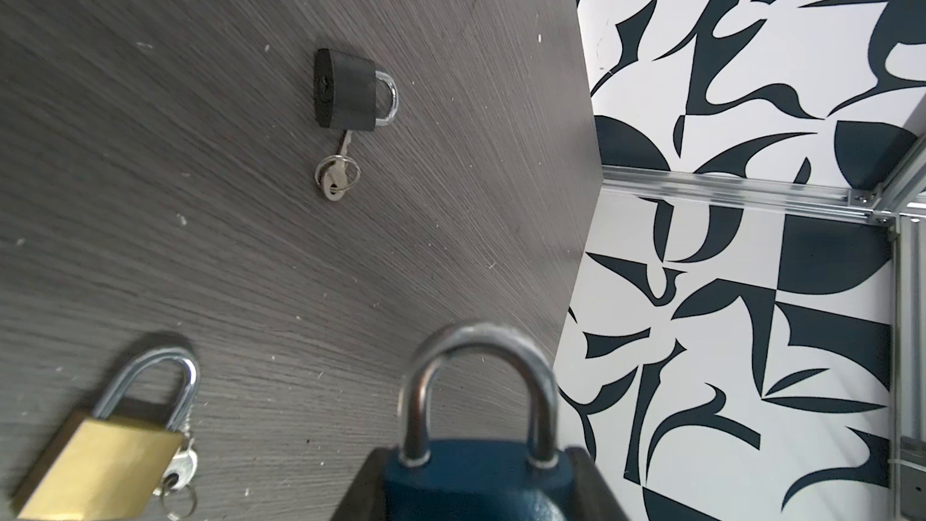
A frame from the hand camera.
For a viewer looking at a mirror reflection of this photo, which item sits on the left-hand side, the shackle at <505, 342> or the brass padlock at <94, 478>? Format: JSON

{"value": "the shackle"}

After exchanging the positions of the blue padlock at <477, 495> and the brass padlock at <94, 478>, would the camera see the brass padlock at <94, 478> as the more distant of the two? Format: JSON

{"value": "no"}

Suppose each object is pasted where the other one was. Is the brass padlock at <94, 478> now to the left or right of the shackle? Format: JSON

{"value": "right"}

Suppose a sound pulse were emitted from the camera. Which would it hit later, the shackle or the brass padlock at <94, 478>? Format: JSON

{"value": "the brass padlock"}

